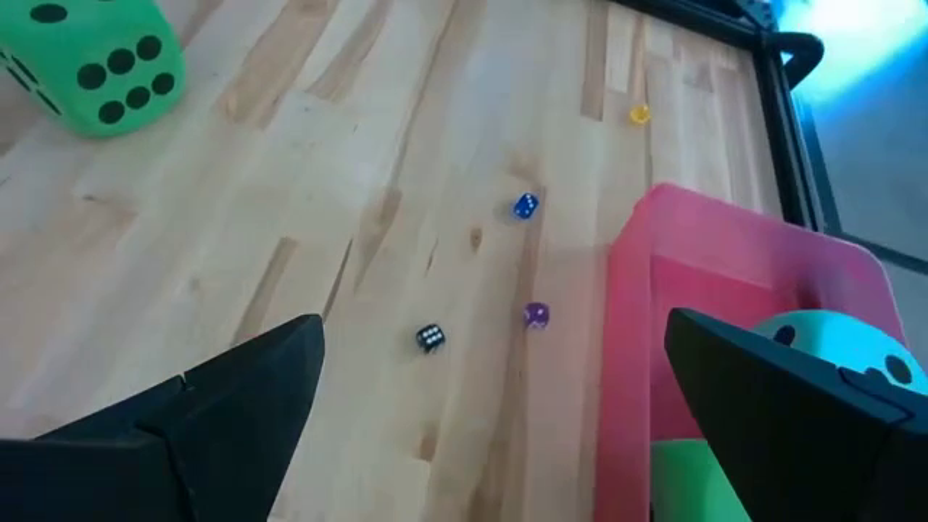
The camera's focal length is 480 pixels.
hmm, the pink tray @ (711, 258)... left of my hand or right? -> right
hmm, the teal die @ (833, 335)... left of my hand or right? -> right
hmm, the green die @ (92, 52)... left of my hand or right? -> left
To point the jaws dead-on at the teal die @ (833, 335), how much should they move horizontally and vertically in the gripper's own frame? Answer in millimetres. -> right by 205, down by 81
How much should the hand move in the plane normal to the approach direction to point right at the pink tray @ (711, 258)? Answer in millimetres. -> right by 186, down by 73
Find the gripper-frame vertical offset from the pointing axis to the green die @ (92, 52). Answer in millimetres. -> up by 72
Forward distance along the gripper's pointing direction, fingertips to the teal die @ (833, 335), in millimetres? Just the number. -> 144
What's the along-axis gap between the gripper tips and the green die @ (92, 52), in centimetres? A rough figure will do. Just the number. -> 19
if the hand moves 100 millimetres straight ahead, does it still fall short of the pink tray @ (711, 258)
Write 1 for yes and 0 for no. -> 1
